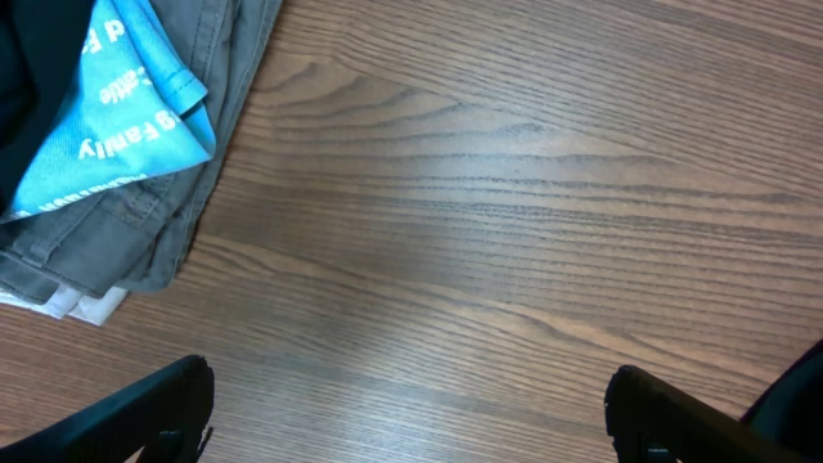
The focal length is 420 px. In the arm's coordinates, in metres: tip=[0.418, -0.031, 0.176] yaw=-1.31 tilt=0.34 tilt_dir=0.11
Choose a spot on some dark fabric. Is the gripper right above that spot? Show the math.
Dark fabric: at (44, 23)
Spot straight below the gripper: (396, 250)
Offset right in the picture ≈ -0.142 m
Offset up in the picture ≈ 0.105 m
Picture right, in the arm's axes = (cos(yaw), sin(yaw)) = (cos(-1.31), sin(-1.31)) = (0.258, -0.966)
Picture up, in the arm's axes = (-sin(yaw), cos(yaw)) = (0.966, 0.258)
Move = offset right × picture right + offset up × picture up = -0.142 × (0.258, -0.966) + 0.105 × (0.966, 0.258) = (0.065, 0.164) m
New position = tip + move = (0.418, -0.031) + (0.065, 0.164) = (0.483, 0.133) m
Distance to move = √(0.065² + 0.164²) = 0.176 m
Lined up (within 0.02 m)? 0.176 ≥ 0.02, so no
